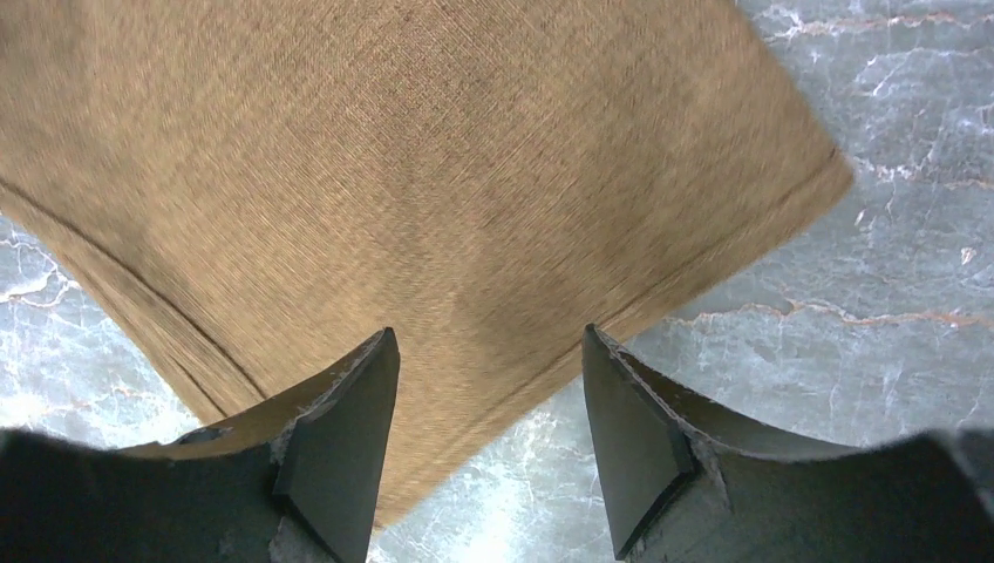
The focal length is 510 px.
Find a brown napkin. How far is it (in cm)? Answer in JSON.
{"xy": [481, 175], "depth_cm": 17.2}
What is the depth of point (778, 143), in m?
0.155
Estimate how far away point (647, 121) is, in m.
0.159
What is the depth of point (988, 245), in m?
0.152
